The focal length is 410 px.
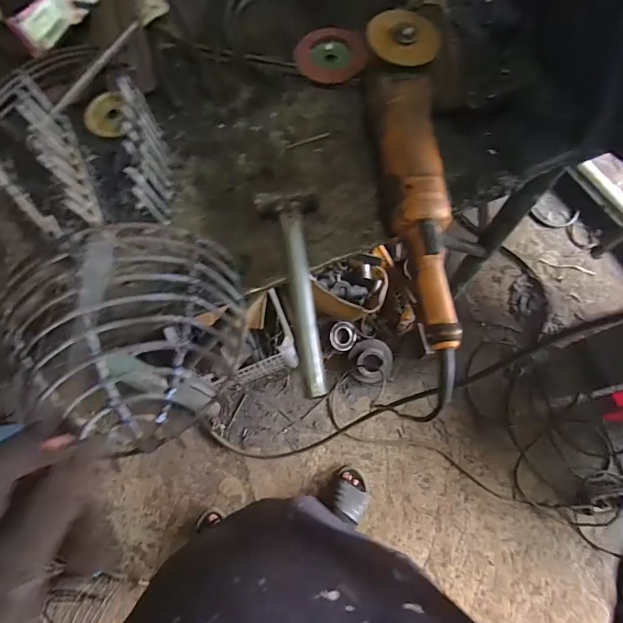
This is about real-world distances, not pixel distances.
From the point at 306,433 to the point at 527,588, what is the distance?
722 mm

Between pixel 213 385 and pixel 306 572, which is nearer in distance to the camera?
pixel 306 572

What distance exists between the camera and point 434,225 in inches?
16.57

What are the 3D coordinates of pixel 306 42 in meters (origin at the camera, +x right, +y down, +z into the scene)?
(-0.007, -0.369, 0.566)

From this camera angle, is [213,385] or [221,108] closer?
[221,108]

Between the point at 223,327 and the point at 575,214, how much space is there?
1243mm

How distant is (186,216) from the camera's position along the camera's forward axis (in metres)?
0.497

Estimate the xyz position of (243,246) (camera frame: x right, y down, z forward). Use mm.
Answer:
(-81, -77, 489)

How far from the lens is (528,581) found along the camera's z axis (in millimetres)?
1122

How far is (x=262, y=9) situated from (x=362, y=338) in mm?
891

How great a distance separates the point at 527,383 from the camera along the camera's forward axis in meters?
1.295

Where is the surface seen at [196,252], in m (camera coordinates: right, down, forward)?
(-0.116, -0.060, 0.417)

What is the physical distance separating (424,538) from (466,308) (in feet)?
2.325

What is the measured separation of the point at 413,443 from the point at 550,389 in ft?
1.520

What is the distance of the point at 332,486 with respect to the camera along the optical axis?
3.998ft

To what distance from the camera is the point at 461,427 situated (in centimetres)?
125.6

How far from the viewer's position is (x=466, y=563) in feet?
3.755

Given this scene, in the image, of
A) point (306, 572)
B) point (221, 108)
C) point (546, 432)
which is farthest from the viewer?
point (546, 432)

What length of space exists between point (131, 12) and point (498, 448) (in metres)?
1.342

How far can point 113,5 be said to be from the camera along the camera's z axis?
1.924ft

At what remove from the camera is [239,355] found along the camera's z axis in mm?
1155

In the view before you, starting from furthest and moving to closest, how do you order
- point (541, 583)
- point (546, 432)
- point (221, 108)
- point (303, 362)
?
point (546, 432)
point (541, 583)
point (221, 108)
point (303, 362)

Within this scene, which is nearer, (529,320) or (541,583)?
(541,583)
